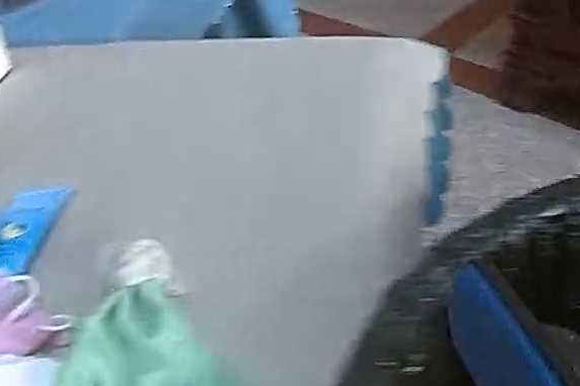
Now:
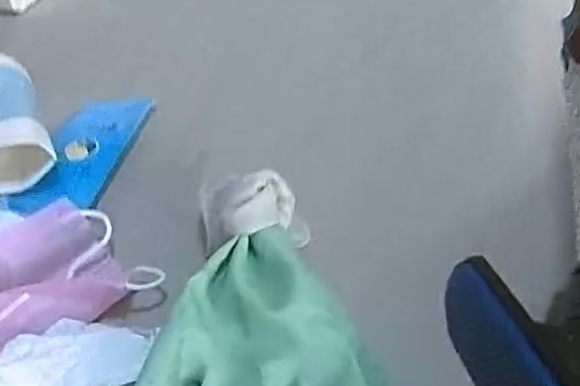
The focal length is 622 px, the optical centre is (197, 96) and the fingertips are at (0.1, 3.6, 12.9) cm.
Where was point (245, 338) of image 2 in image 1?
[127, 359]
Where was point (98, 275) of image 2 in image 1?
[29, 322]
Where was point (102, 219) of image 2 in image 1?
[32, 282]
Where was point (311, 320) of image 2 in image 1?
[175, 345]
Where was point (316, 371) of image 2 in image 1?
[179, 381]
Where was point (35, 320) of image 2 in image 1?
out of view
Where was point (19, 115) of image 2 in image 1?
out of view
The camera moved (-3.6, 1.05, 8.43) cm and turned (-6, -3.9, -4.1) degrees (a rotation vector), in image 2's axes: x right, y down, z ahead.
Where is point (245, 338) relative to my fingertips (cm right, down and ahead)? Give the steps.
Same point in image 1: (127, 359)
Lens distortion: too large to triangulate
Depth by eye ≈ 18.5 cm
Right of the camera ≈ 1.5 cm
Down from the camera ≈ 7.6 cm
Offset = (right, down, depth) - fingertips = (1.5, 7.6, 18.5) - (0.1, 3.6, 12.9) = (1.4, 4.0, 5.6) cm
Would closing now pinch that exact spot? no
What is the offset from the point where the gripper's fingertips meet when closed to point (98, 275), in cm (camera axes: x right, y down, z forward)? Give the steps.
Same point in image 1: (29, 322)
Lens distortion: too large to triangulate
Depth by eye ≈ 24.0 cm
Right of the camera ≈ -4.0 cm
Down from the camera ≈ 7.2 cm
Offset = (right, down, depth) - fingertips = (-4.0, 7.2, 24.0) - (0.1, 3.6, 12.9) = (-4.1, 3.6, 11.1) cm
Would closing now pinch that exact spot? no
